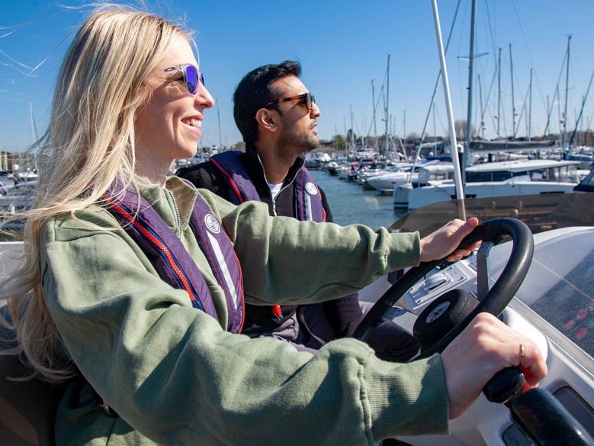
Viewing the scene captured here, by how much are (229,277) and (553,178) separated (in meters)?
21.3

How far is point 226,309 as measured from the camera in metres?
1.27

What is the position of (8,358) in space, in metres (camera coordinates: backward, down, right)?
(-1.25, 0.37, -0.79)

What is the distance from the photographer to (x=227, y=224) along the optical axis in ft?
5.32

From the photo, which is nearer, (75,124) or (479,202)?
(75,124)

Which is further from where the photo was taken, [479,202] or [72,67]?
[479,202]

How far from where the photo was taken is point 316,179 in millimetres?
47600

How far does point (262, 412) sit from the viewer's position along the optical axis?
0.73m

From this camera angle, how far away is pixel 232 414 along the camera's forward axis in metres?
0.73

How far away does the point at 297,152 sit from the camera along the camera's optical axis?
2.93 metres

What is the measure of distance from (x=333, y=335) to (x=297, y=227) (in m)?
1.23

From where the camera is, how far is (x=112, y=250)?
3.14 feet

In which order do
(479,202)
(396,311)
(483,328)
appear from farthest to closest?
(479,202) > (396,311) > (483,328)

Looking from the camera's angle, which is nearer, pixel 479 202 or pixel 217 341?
pixel 217 341

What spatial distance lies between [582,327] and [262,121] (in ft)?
6.79

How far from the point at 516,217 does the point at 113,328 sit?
2551 millimetres

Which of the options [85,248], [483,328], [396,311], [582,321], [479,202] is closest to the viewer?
[483,328]

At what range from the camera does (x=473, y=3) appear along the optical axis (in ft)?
38.5

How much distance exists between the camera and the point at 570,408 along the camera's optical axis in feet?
4.18

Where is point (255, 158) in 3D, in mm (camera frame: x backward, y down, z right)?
(-2821, -384, -252)

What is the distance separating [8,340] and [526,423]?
1.31m

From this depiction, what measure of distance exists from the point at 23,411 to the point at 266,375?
2.67 ft

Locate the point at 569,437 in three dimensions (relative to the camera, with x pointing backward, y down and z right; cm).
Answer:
(-64, 28, 36)
